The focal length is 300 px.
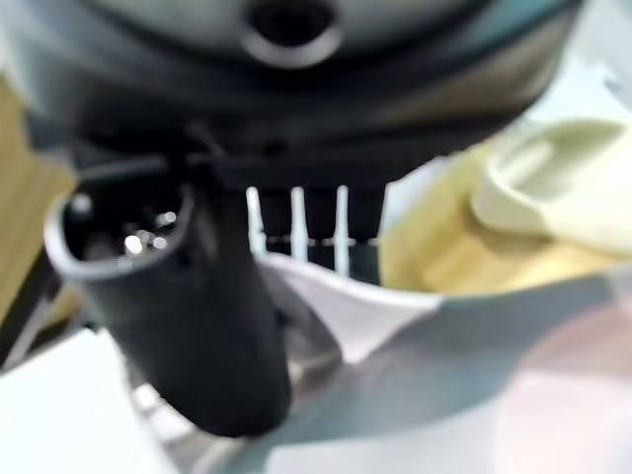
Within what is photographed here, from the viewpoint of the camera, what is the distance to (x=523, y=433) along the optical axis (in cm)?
8.7

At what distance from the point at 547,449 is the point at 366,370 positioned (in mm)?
56

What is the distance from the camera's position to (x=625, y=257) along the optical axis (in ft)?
0.70

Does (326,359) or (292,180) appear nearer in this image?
(292,180)

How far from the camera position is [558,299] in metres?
0.11

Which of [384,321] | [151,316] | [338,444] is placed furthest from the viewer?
[384,321]

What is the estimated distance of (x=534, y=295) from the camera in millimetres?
109

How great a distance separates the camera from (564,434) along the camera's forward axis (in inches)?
3.37

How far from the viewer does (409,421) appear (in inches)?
3.56

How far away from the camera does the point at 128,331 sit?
0.207ft

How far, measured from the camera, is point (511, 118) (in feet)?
0.18

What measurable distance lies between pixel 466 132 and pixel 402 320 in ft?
0.24

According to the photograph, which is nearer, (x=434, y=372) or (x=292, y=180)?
(x=292, y=180)

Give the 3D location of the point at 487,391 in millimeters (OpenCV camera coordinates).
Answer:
(56, 47, 97)

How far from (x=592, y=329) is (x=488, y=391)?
4.3 centimetres

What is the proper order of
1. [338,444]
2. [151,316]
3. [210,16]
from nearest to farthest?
[210,16] < [151,316] < [338,444]

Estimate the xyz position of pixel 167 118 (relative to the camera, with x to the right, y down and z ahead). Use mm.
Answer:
(-25, -21, 50)

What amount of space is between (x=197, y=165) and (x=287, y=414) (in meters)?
0.09

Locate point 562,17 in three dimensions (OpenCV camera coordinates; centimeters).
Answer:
(3.5, -3.3, 4.1)

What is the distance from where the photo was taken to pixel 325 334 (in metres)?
0.11

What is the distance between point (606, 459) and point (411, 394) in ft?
0.18

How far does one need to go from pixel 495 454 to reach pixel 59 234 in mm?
124
